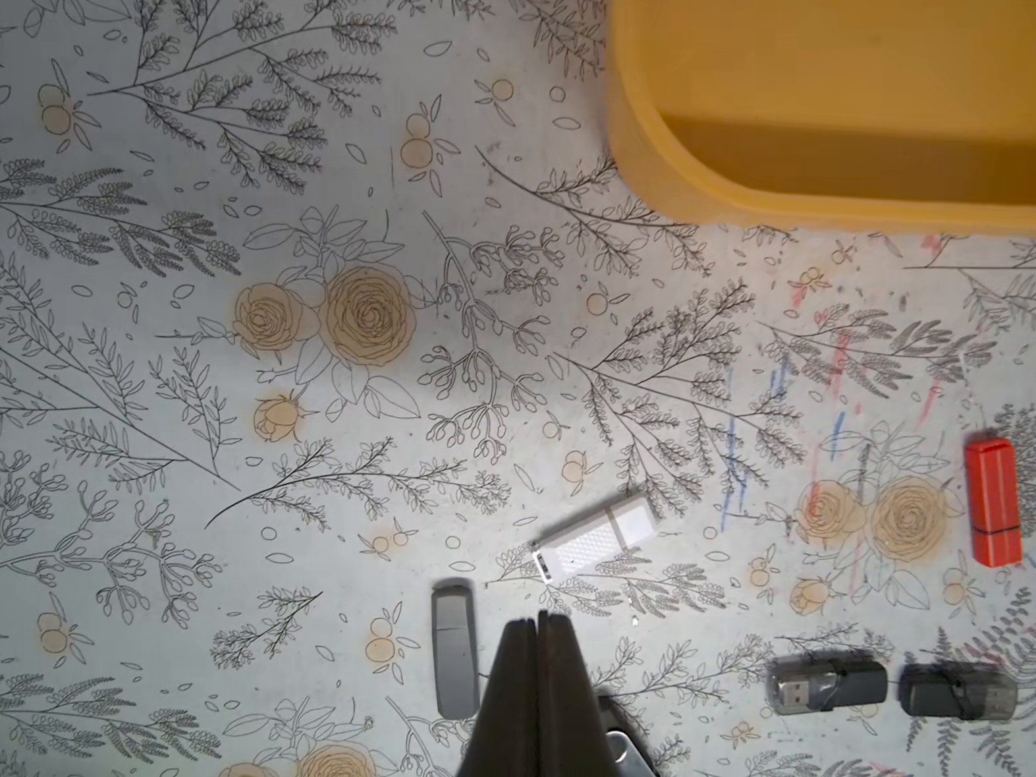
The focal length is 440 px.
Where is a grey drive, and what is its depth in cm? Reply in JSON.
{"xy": [455, 653], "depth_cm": 19.7}
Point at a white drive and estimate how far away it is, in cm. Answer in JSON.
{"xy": [600, 538], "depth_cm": 19.1}
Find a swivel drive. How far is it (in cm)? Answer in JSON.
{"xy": [626, 748], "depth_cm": 20.0}
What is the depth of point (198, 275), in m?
0.180
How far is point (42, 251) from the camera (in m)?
0.175
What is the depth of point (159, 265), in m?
0.179
